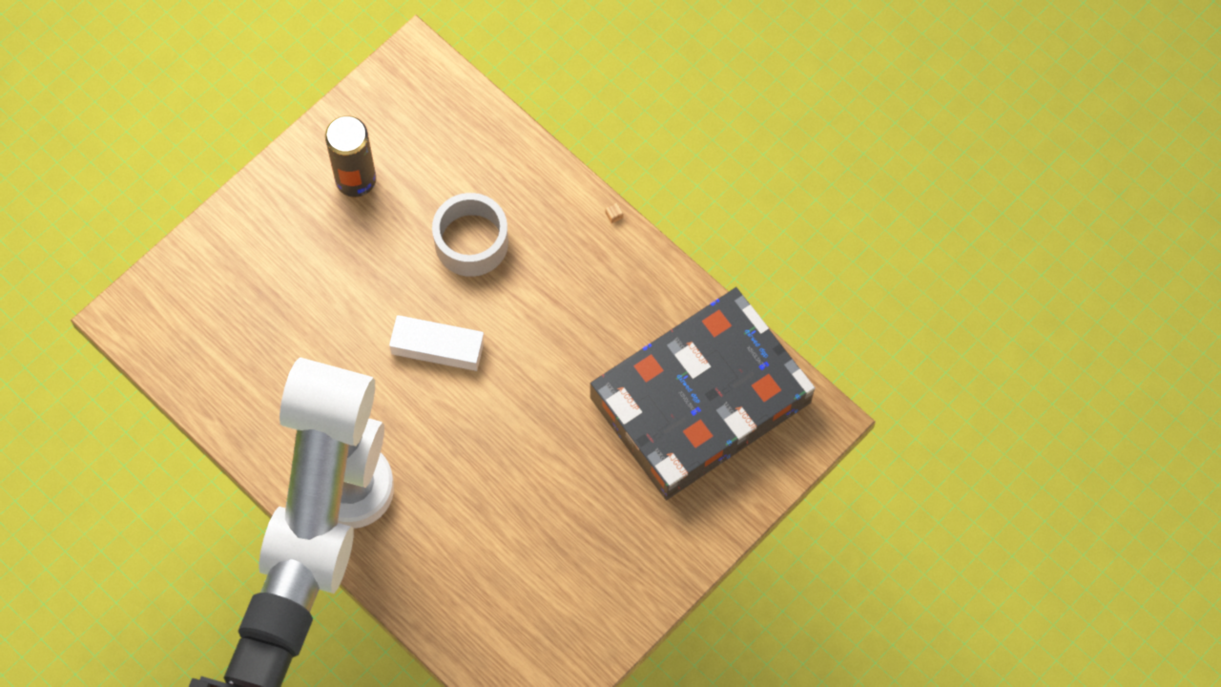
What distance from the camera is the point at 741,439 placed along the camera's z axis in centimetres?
296.1

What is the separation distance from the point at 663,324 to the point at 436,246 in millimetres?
300

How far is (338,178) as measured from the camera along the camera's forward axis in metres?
3.082

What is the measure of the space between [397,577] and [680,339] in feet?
1.473

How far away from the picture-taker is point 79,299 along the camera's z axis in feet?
13.023

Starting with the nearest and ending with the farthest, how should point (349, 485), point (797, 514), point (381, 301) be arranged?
point (349, 485) → point (381, 301) → point (797, 514)

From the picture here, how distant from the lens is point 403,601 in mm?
2934

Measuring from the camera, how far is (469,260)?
304.1 cm

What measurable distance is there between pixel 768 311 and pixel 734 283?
7.3 cm

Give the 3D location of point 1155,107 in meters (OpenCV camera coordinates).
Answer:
(0.914, -0.396, 4.109)

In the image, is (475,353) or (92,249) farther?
(92,249)

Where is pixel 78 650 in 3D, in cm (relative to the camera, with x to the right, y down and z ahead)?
(-81.6, 47.1, 376.1)

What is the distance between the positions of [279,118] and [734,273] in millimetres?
802

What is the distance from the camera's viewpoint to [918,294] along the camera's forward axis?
398.4 centimetres

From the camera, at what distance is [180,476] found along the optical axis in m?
3.863

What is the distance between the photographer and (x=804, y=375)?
2.981 meters

